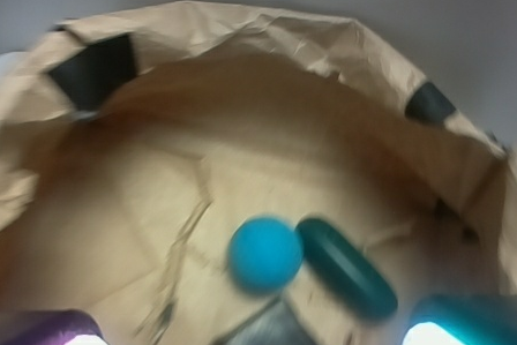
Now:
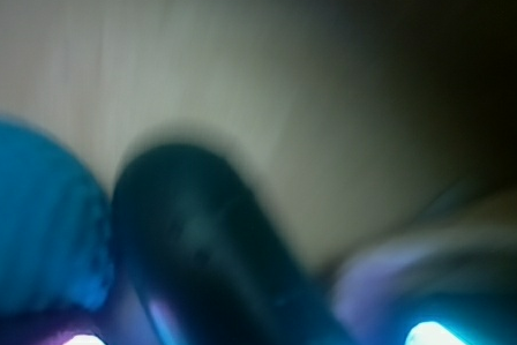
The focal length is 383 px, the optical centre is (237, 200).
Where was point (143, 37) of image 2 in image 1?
[292, 185]
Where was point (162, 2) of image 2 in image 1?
[297, 174]
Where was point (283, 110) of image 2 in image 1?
[336, 204]
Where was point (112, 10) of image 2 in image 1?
[282, 177]
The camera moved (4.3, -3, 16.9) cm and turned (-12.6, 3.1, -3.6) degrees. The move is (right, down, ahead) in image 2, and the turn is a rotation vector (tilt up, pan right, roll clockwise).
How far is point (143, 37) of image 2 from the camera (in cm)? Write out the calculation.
In image 1: (292, 185)
Lens distortion: small
Without the rotation = (292, 185) rotated by (12.6, -3.1, 3.6) degrees = (276, 102)
Shift in x = 276 - 143 = 133 px
Pixels from centre = 276 - 237 = 39 px
Depth = (focal length * move right - pixels from centre * move ahead) / shift = (383 * 4.3 - 39 * 16.9) / 133 = (1646.9 - 659.1) / 133 = 987.8 / 133 = 7.4 cm
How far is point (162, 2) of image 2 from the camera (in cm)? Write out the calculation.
In image 1: (297, 174)
Lens distortion: small
Without the rotation = (297, 174) rotated by (12.6, -3.1, 3.6) degrees = (282, 91)
Shift in x = 282 - 162 = 120 px
Pixels from centre = 282 - 237 = 45 px
Depth = (focal length * move right - pixels from centre * move ahead) / shift = (383 * 4.3 - 45 * 16.9) / 120 = (1646.9 - 760.5) / 120 = 886.4 / 120 = 7.4 cm
